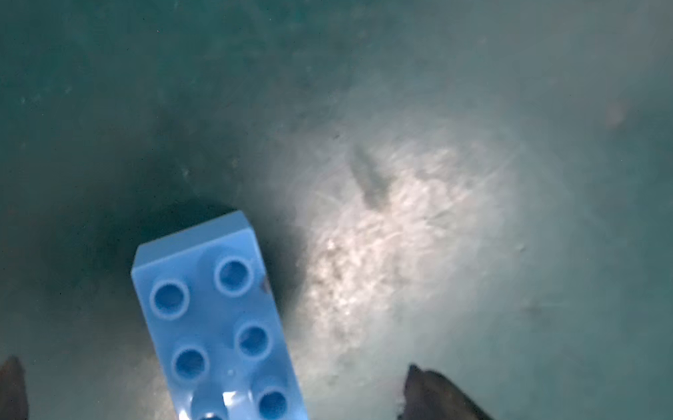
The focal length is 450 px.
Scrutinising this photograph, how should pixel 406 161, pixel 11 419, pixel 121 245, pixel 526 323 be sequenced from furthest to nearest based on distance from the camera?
pixel 526 323 → pixel 406 161 → pixel 121 245 → pixel 11 419

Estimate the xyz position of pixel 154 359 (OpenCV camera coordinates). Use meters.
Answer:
(-0.051, 0.040, 0.124)

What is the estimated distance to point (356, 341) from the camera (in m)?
0.142

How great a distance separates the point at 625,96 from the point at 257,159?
0.356 feet

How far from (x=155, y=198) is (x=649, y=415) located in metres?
0.165

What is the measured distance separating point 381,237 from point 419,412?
47 mm

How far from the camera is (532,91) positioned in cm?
14.3

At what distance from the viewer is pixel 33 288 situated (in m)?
0.109

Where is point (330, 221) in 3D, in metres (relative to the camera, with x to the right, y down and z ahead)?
(-0.003, 0.002, 0.132)

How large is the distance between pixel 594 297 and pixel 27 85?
0.569 feet

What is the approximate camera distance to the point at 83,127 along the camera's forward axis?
10.4 centimetres

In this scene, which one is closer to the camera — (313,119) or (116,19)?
(116,19)

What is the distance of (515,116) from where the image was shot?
0.143m

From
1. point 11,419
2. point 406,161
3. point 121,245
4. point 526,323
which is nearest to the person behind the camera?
point 11,419

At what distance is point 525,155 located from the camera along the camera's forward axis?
0.481 feet

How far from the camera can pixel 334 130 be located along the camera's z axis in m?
0.127

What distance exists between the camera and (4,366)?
81mm

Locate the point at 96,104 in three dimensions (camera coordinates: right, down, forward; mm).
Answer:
(-62, -25, 104)

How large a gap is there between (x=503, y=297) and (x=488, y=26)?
0.243 ft

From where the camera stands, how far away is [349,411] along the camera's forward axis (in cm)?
14.5

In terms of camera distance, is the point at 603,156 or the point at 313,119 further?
the point at 603,156

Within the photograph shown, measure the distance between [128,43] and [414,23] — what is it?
0.078 metres

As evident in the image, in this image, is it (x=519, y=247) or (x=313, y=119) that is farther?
(x=519, y=247)
